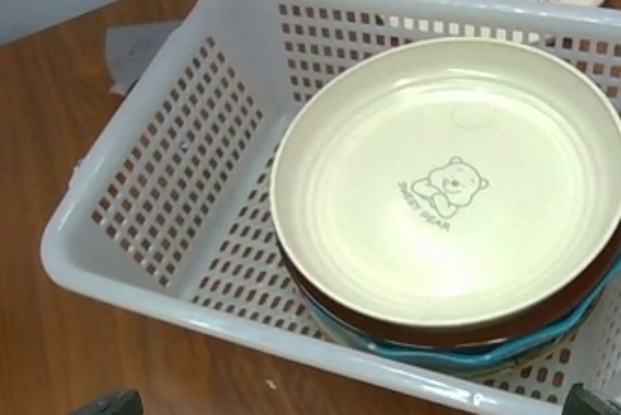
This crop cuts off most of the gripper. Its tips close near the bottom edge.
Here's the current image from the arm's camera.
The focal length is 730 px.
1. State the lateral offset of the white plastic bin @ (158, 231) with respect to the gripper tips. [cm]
To line the gripper up with the white plastic bin @ (158, 231), it needs to move 13.2 centimeters left.
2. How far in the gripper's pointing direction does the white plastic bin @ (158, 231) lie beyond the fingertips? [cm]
The fingertips would draw even with the white plastic bin @ (158, 231) after a forward move of 27.5 centimeters.
